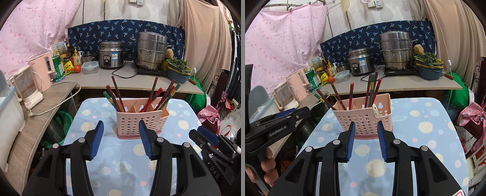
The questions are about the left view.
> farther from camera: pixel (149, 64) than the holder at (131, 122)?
Yes.
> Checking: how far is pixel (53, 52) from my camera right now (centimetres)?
About 70.4 centimetres.
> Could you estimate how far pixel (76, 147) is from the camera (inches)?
About 2.6 inches.
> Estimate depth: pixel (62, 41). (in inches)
About 31.7 inches.
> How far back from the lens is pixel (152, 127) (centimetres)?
About 30.2 centimetres.
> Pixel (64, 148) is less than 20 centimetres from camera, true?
Yes.
